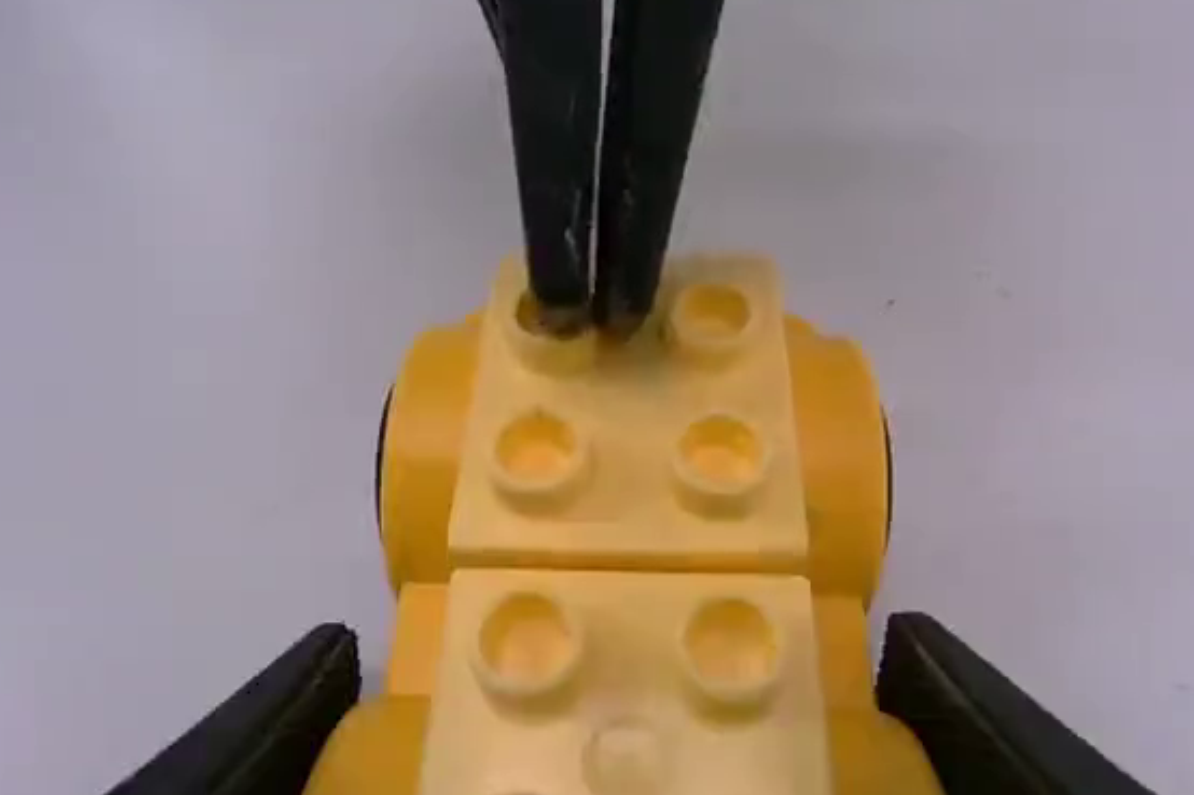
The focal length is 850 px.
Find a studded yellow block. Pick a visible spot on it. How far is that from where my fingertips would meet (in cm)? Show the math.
Where the fingertips would meet: at (629, 668), depth: about 9.5 cm
Studded yellow block: at (623, 716), depth: about 6.7 cm
Ahead = object depth - fingertip depth = 6.7 - 9.5 = -2.8 cm
Right of the fingertips: about -0.1 cm
Down from the fingertips: about -0.6 cm
Straight-line distance = sqrt(ahead^2 + right^2 + down^2) = sqrt((-2.8)^2 + (-0.1)^2 + (-0.6)^2) = 2.9 cm
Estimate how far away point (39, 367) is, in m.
0.138
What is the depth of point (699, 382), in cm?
8.5
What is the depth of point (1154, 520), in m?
0.123
